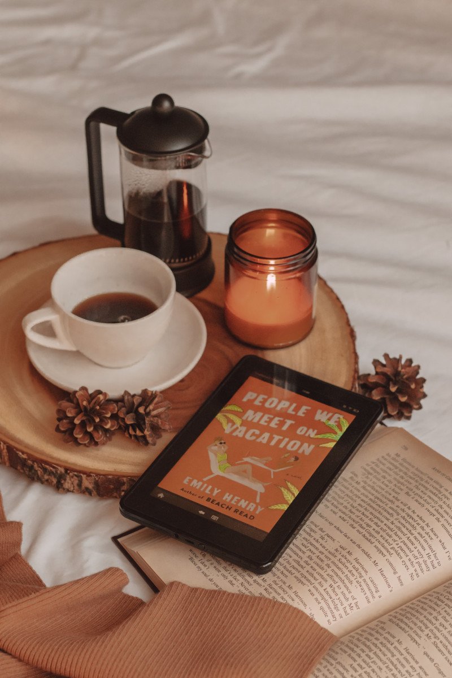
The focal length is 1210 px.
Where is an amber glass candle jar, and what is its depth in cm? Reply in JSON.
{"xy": [270, 278], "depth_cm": 93.6}
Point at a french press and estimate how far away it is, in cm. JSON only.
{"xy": [157, 186], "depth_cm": 98.6}
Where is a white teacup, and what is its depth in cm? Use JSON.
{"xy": [101, 282], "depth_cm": 95.5}
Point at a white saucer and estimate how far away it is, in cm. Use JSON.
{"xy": [138, 374], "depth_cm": 93.6}
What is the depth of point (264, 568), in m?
0.812
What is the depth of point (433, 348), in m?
1.037
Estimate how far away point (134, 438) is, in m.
0.894
